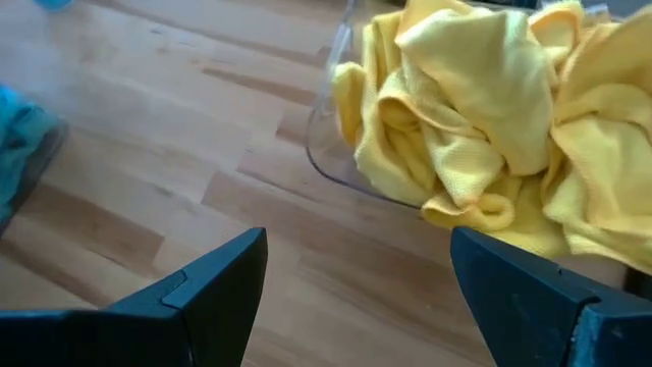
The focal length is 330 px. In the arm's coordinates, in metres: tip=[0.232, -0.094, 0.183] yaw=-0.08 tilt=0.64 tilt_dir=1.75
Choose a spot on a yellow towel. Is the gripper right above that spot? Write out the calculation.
Yellow towel: at (494, 100)
Spot straight below the gripper: (383, 259)
Gap right in the picture ≈ 0.076 m
Gap up in the picture ≈ 0.093 m
Picture right, in the arm's axes = (cos(yaw), sin(yaw)) = (cos(-0.08), sin(-0.08)) = (0.997, -0.080)
Picture up, in the arm's axes = (-sin(yaw), cos(yaw)) = (0.080, 0.997)
Move = gap right × picture right + gap up × picture up = 0.076 × (0.997, -0.080) + 0.093 × (0.080, 0.997) = (0.083, 0.087) m
Target = tip + move = (0.232, -0.094) + (0.083, 0.087) = (0.315, -0.007) m
Length of the move = √(0.083² + 0.087²) = 0.120 m
Lined up (within 0.02 m)? 0.120 ≥ 0.02, so no
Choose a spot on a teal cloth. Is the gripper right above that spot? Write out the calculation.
Teal cloth: at (25, 121)
Spot straight below the gripper: (383, 259)
Gap right in the picture ≈ -0.359 m
Gap up in the picture ≈ 0.136 m
Picture right, in the arm's axes = (cos(yaw), sin(yaw)) = (cos(-0.08), sin(-0.08)) = (0.997, -0.080)
Picture up, in the arm's axes = (-sin(yaw), cos(yaw)) = (0.080, 0.997)
Move = gap right × picture right + gap up × picture up = -0.359 × (0.997, -0.080) + 0.136 × (0.080, 0.997) = (-0.347, 0.164) m
Target = tip + move = (0.232, -0.094) + (-0.347, 0.164) = (-0.115, 0.070) m
Length of the move = √((-0.347)² + 0.164²) = 0.384 m
Lined up (within 0.02 m)? 0.384 ≥ 0.02, so no
